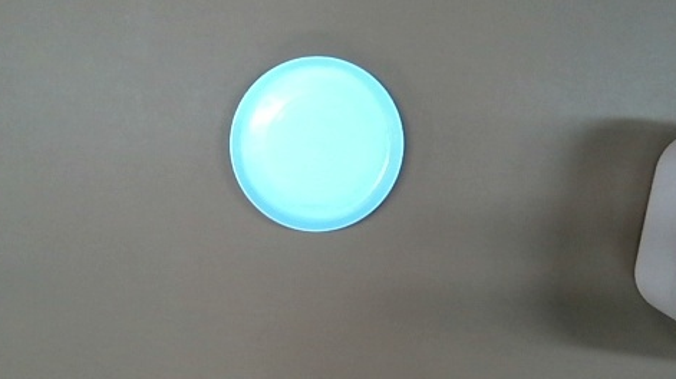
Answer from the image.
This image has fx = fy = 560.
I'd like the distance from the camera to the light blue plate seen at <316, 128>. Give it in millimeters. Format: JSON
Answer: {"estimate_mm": 602}
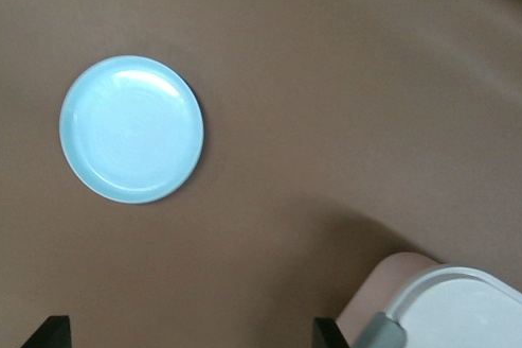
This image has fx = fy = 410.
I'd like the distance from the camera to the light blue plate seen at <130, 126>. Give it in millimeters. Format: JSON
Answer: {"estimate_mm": 533}
